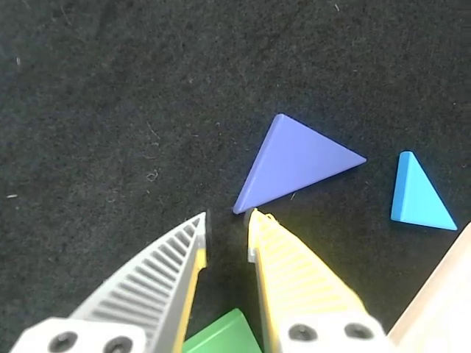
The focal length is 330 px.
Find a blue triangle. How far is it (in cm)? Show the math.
Position in the image: (296, 157)
Edges: (273, 121), (300, 188)
Size in the image = sqrt((300 - 273)^2 + (188 - 121)^2) = 72 px
Actual size ≈ 3.3 cm
Depth = focal length * actual size / size in the image = 330 * 3.3 / 72 = 15.1 cm
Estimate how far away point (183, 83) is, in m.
0.146
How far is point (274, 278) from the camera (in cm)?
10.1
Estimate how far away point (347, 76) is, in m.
0.162
